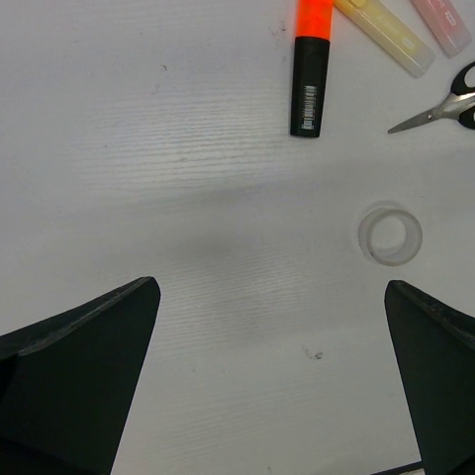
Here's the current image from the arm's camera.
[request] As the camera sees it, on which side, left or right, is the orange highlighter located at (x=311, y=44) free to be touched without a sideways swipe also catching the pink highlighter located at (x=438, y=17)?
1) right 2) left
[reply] 2
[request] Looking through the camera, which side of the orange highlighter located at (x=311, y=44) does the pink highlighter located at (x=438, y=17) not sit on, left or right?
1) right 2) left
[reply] 2
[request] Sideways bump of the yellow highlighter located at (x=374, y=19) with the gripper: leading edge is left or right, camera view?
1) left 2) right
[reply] 2
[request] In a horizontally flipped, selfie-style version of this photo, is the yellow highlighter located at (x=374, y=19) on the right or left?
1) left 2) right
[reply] 1
